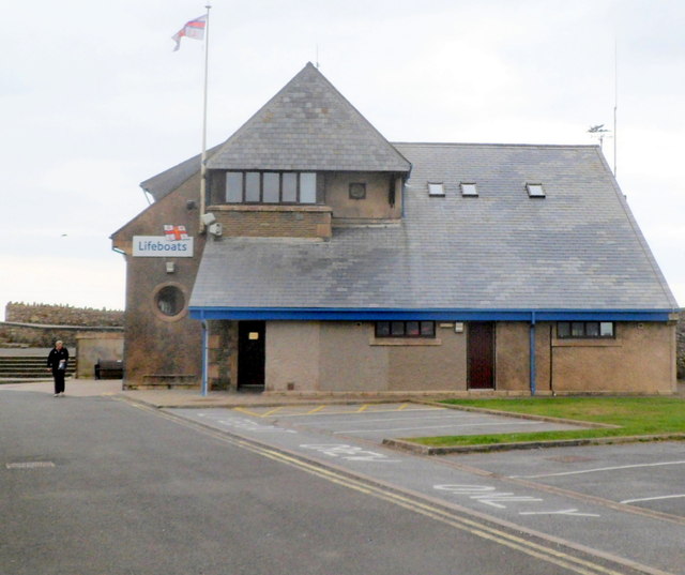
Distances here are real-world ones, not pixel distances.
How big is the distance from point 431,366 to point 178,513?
744 inches

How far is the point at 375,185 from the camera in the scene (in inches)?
1222

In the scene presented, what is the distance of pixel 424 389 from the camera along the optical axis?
90.2 feet

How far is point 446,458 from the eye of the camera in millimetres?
14086

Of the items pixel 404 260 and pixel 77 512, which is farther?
pixel 404 260

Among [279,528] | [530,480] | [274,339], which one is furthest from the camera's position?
[274,339]

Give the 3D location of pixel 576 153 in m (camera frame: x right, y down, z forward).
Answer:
(9.27, -5.31, 35.09)

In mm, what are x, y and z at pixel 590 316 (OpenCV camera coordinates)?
(7725, 901, 27594)

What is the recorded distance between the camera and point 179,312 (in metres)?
30.8

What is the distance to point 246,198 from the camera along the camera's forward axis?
98.4 feet

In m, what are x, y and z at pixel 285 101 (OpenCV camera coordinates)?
(-2.02, -6.59, 31.30)

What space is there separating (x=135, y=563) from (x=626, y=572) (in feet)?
13.0

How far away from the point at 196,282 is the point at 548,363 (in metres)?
11.4

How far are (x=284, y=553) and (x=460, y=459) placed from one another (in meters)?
6.95

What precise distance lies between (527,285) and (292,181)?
28.0 feet

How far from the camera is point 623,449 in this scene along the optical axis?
15.2 m

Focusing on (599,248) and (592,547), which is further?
(599,248)

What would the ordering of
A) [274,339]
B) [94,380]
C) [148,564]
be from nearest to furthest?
[148,564] < [274,339] < [94,380]

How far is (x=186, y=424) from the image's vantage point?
19.3 meters

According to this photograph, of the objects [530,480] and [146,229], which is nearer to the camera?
[530,480]

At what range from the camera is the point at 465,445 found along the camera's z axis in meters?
14.9

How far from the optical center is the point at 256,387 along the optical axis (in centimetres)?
2950

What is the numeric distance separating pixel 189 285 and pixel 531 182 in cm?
1322
